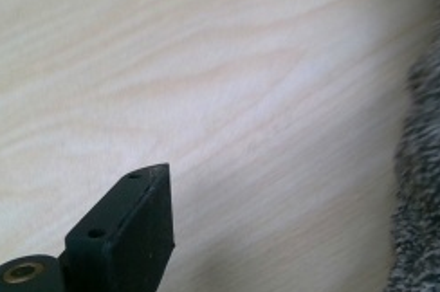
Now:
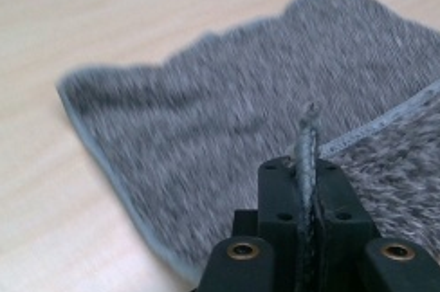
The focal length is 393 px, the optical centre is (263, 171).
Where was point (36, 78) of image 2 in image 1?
out of view
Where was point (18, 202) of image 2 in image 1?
out of view
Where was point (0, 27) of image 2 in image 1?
out of view
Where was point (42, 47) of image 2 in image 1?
out of view
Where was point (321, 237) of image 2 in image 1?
on the gripper
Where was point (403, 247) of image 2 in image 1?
on the gripper
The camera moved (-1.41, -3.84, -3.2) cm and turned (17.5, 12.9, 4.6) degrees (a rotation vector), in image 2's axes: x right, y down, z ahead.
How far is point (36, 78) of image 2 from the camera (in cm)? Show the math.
In image 1: out of view, so can't triangulate
Estimated depth: about 24.3 cm
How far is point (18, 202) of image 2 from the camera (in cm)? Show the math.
In image 1: out of view, so can't triangulate
Estimated depth: about 18.9 cm
